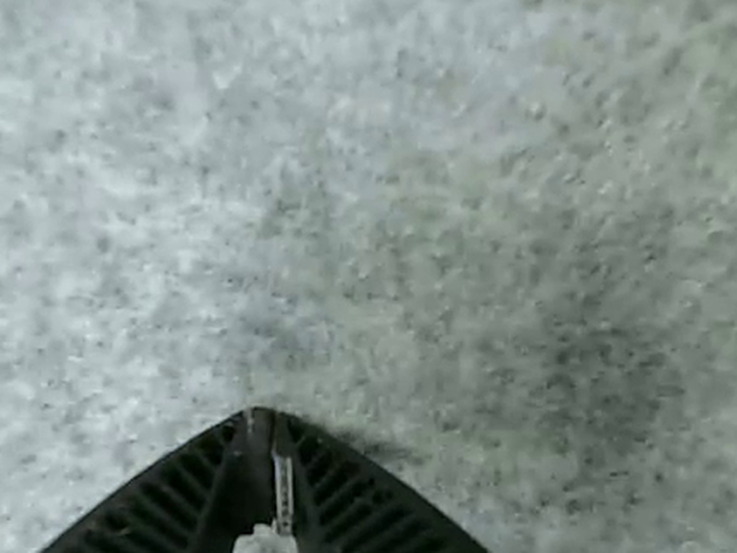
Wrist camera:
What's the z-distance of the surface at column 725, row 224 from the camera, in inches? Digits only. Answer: 4.6
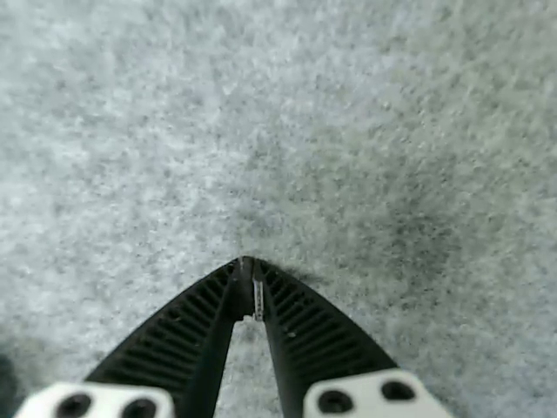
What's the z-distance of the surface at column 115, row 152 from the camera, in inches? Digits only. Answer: 4.2
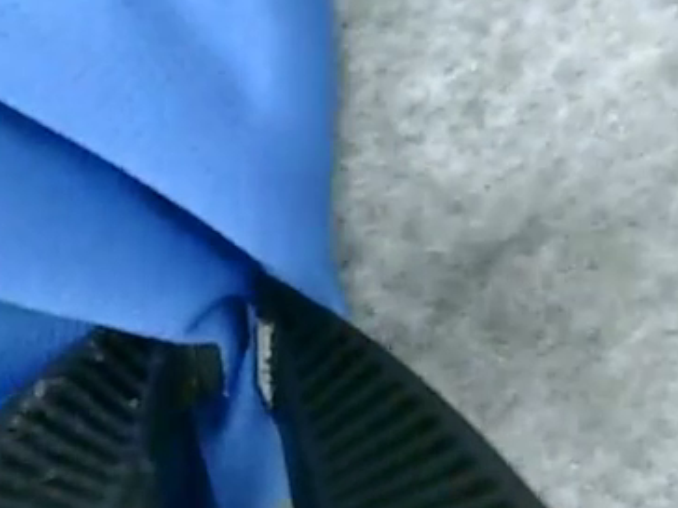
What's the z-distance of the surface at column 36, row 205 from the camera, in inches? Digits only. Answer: 4.3
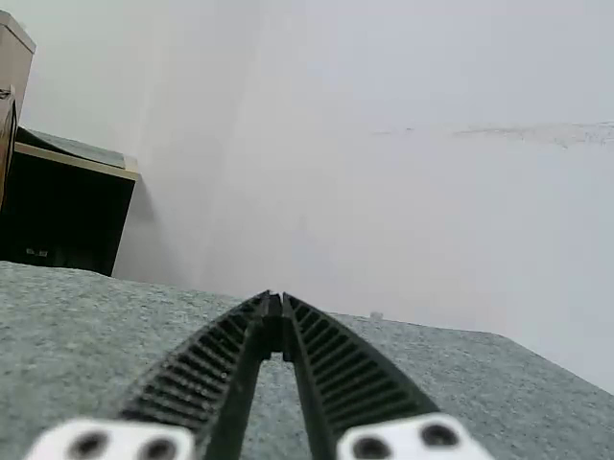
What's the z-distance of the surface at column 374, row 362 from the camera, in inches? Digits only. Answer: 3.7
